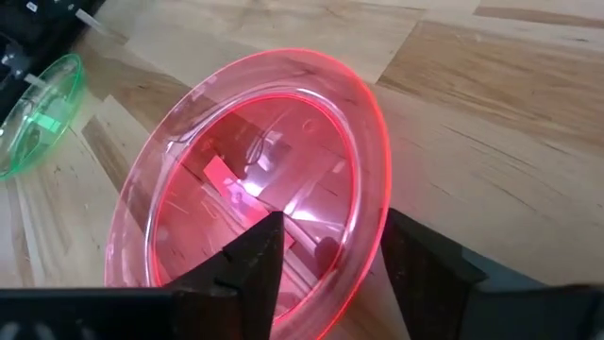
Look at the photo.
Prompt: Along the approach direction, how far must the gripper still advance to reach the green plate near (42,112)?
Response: 0.253 meters

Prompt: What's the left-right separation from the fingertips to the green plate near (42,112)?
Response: 0.317 meters left

